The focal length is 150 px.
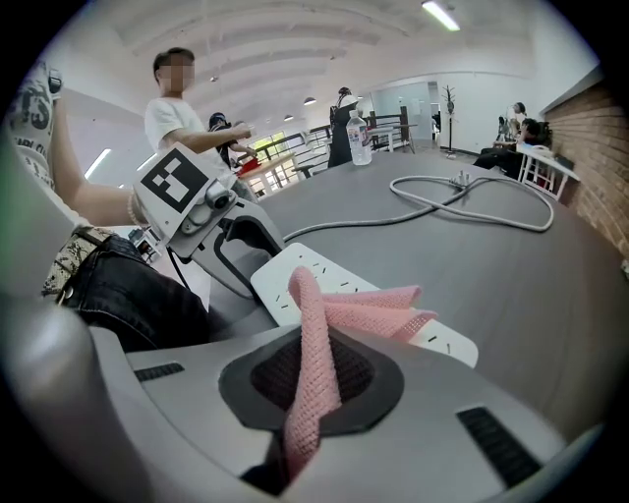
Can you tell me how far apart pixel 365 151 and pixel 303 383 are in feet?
2.07

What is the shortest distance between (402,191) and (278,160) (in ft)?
5.48

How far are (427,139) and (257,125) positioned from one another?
552.5 cm

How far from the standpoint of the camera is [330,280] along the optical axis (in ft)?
0.48

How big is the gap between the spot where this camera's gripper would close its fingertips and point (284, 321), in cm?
3.2

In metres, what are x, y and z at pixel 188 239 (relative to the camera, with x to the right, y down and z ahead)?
(-0.144, -0.011, 0.135)

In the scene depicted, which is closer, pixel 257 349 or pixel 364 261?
pixel 257 349

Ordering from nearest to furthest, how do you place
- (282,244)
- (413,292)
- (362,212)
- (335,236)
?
(413,292) → (282,244) → (335,236) → (362,212)

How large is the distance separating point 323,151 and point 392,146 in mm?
1480

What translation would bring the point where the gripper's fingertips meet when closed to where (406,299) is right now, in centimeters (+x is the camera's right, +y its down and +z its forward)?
(8.6, -0.9, 0.9)

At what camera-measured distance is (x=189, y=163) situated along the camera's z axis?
0.11 m

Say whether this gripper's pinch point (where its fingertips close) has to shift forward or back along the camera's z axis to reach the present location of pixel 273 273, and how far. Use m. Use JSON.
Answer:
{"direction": "forward", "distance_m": 0.069}

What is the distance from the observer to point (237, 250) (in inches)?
11.87

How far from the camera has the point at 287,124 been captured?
3922mm

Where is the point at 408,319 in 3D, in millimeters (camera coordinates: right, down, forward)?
(70, 54, 97)

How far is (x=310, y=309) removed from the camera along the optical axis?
9.5cm

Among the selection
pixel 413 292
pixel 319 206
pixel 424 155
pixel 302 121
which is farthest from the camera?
pixel 302 121

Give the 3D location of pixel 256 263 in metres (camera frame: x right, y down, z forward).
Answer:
(-0.107, 0.026, 0.247)

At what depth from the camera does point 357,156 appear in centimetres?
49.9

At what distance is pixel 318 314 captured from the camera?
0.09 m

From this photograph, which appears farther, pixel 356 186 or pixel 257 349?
pixel 356 186

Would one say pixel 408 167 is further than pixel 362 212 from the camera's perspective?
Yes

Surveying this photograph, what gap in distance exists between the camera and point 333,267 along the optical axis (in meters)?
0.16

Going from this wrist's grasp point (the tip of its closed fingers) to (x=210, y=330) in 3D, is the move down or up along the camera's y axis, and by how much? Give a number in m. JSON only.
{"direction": "down", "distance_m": 0.062}

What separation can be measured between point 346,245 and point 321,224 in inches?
2.85

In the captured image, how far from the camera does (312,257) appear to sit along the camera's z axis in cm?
17.6

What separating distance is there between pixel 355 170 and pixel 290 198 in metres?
0.26
